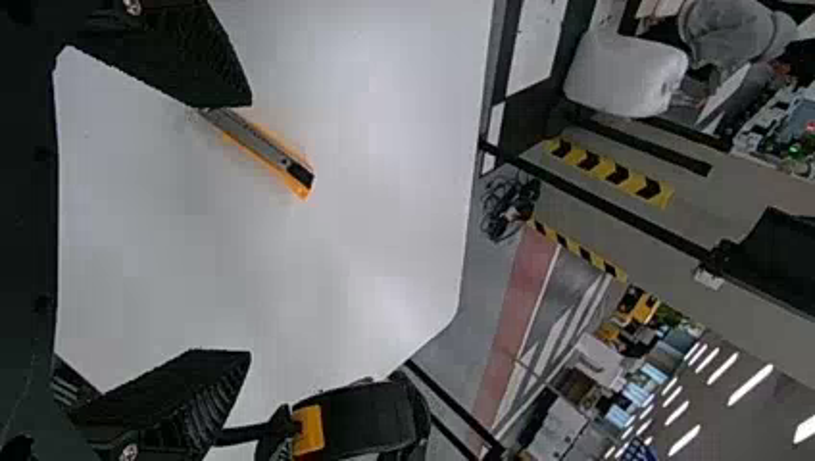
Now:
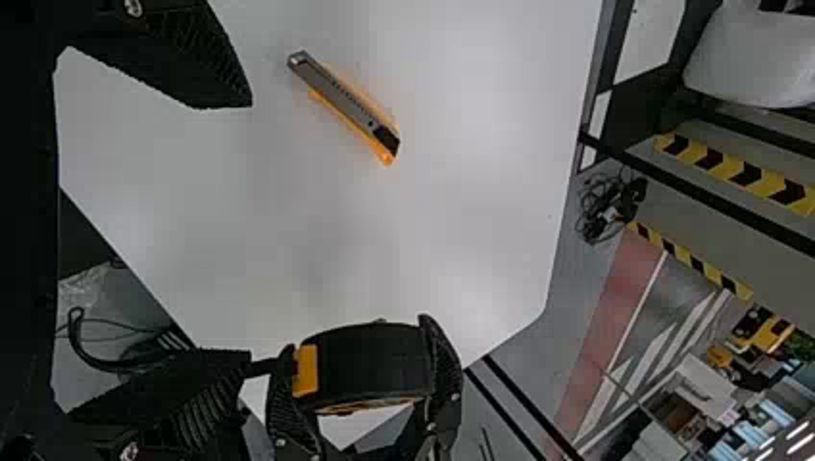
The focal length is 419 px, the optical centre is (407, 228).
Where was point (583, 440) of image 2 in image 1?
[500, 425]
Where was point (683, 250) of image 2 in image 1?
[573, 242]
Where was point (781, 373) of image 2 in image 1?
[655, 339]
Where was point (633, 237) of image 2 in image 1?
[531, 233]
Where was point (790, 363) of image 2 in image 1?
[661, 330]
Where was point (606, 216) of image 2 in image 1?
[507, 215]
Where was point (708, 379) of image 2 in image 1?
[600, 352]
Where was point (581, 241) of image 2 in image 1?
[487, 239]
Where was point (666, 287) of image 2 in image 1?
[561, 275]
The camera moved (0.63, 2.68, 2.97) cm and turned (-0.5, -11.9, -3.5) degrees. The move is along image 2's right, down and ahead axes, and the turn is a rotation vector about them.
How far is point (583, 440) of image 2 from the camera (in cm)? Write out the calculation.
In image 1: (500, 425)
Lens distortion: small
Corrected for the turn = (500, 425) rotated by (0.5, 11.9, 3.5) degrees = (583, 442)
Disparity in y = 442 - 440 = 2 px, too small to triangulate
Depth by eye: about 634.8 cm
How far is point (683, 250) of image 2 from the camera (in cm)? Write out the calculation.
In image 1: (573, 242)
Lens distortion: small
Corrected for the turn = (573, 242) rotated by (0.5, 11.9, 3.5) degrees = (683, 254)
Disparity in y = 254 - 250 = 4 px, too small to triangulate
Depth by eye: about 257.0 cm
